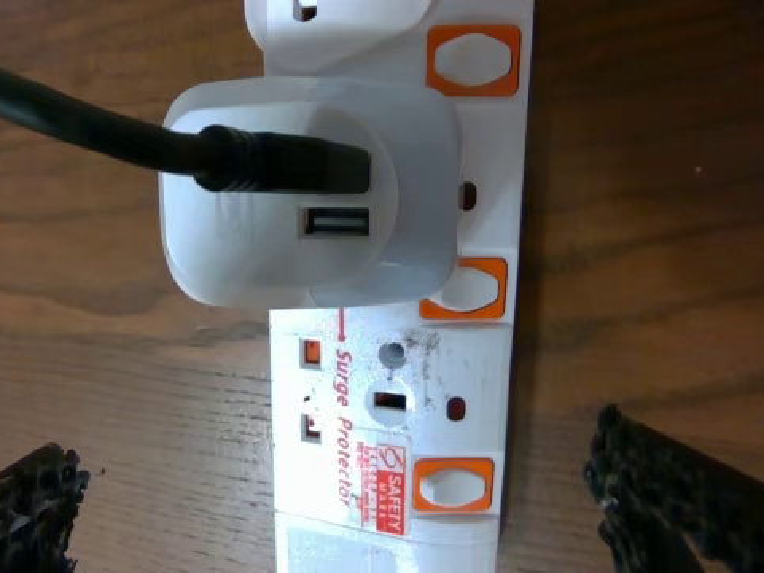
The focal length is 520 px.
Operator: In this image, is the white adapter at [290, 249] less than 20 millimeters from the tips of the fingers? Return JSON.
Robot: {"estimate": false}
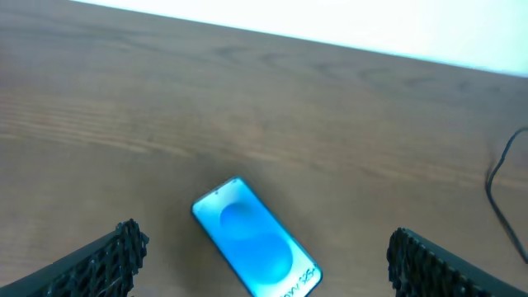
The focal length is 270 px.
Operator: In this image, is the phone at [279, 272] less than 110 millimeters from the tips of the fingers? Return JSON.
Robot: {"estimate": false}
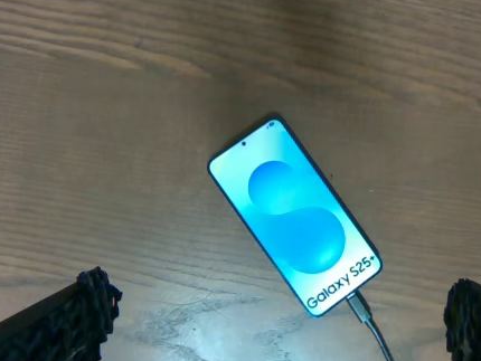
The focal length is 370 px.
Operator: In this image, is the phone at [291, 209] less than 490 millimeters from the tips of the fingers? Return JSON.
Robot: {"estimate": true}
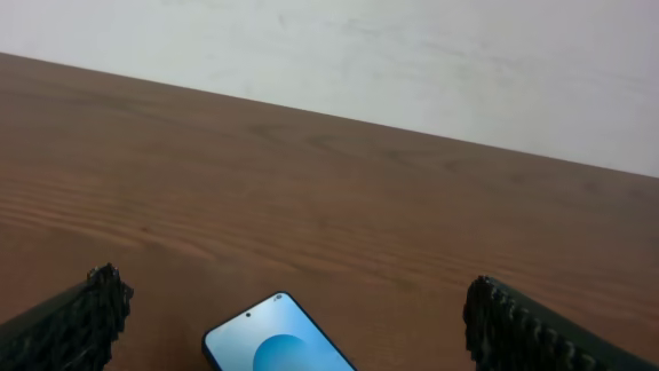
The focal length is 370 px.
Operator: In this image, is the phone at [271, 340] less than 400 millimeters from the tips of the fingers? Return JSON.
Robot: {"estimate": true}
